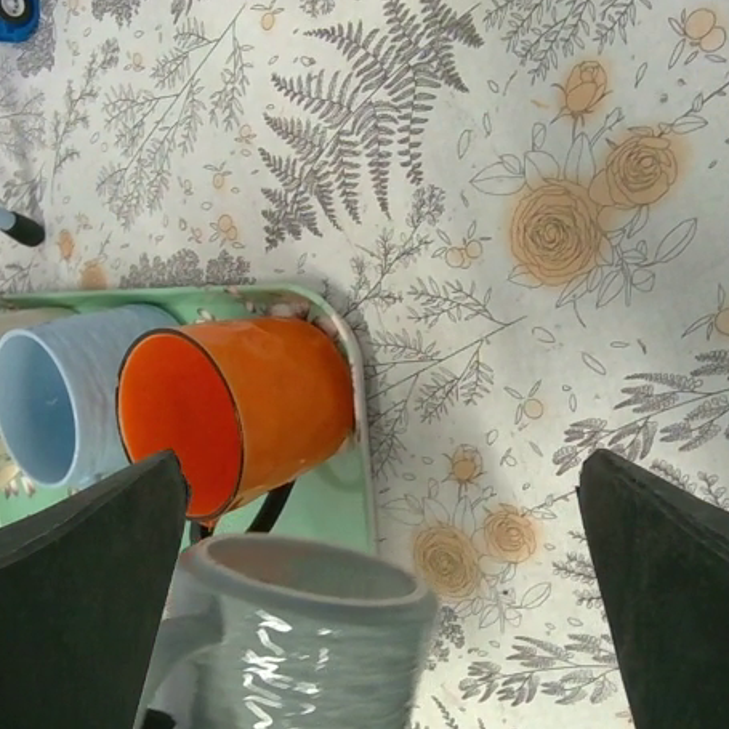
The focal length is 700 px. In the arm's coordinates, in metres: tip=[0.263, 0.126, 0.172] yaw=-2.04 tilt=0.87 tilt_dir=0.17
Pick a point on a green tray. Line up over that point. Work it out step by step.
Green tray: at (329, 510)
Where the gripper would land: (621, 352)
Offset right in the picture ≈ -0.155 m
Offset up in the picture ≈ -0.103 m
Picture right, in the arm's axes = (cos(yaw), sin(yaw)) = (cos(-2.04), sin(-2.04)) = (-0.452, -0.892)
Picture up, in the arm's axes = (-sin(yaw), cos(yaw)) = (0.892, -0.452)
Move = offset right · picture right + offset up · picture up = -0.155 · (-0.452, -0.892) + (-0.103) · (0.892, -0.452) = (-0.022, 0.185) m
Target = tip + move = (0.263, 0.126) + (-0.022, 0.185) = (0.241, 0.311) m
Length of the move = √((-0.022)² + 0.185²) = 0.186 m
Lined up to begin with (within 0.02 m)? 0.186 ≥ 0.02, so no
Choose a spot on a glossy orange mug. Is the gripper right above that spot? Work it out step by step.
Glossy orange mug: at (234, 385)
Where the gripper would land: (621, 352)
Offset right in the picture ≈ -0.132 m
Offset up in the picture ≈ -0.013 m
Picture right, in the arm's axes = (cos(yaw), sin(yaw)) = (cos(-2.04), sin(-2.04)) = (-0.452, -0.892)
Picture up, in the arm's axes = (-sin(yaw), cos(yaw)) = (0.892, -0.452)
Move = offset right · picture right + offset up · picture up = -0.132 · (-0.452, -0.892) + (-0.013) · (0.892, -0.452) = (0.048, 0.124) m
Target = tip + move = (0.263, 0.126) + (0.048, 0.124) = (0.311, 0.250) m
Length of the move = √(0.048² + 0.124²) = 0.133 m
Lined up (within 0.02 m)? 0.133 ≥ 0.02, so no
